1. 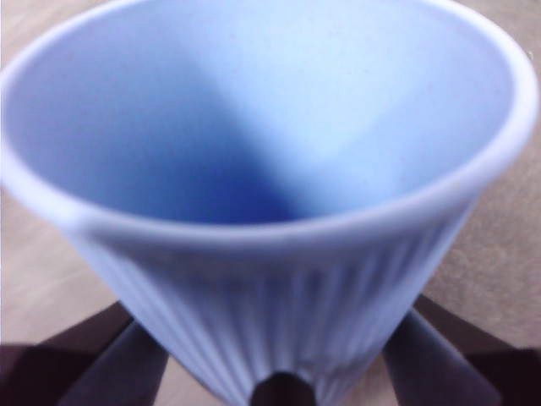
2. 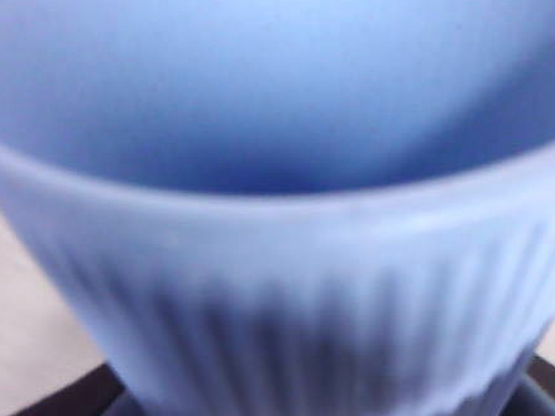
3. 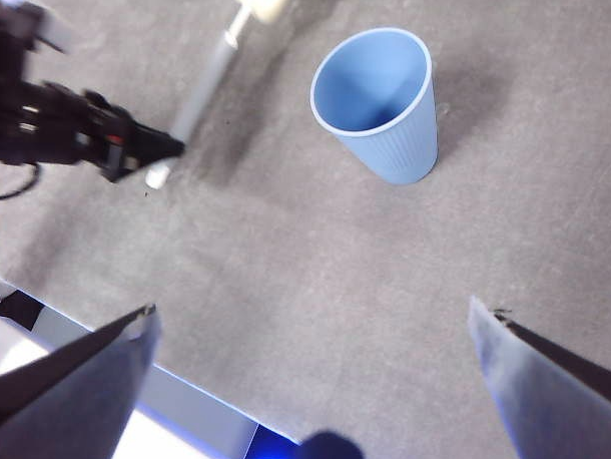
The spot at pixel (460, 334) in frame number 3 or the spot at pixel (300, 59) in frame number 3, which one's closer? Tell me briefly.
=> Closer: the spot at pixel (460, 334) in frame number 3
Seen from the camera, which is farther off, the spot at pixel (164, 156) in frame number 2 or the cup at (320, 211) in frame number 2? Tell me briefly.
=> The spot at pixel (164, 156) in frame number 2, I'd say.
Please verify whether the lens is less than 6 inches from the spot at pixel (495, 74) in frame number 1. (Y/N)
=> Y
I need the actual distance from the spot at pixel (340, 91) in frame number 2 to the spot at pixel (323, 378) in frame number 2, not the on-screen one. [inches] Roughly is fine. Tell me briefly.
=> Looks like 3 inches.
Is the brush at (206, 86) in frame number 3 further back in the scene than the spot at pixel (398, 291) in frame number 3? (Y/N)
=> Y
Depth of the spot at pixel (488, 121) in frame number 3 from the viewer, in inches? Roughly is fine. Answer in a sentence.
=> That's 15 inches.
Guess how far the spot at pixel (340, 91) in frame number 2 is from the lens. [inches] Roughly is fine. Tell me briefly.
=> Roughly 5 inches.
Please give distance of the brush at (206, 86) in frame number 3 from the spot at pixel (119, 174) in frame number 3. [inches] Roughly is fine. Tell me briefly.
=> Approximately 7 inches.
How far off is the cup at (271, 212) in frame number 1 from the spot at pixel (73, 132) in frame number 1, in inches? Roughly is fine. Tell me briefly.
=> 3 inches
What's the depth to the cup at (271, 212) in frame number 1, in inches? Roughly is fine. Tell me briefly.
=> Looks like 5 inches.
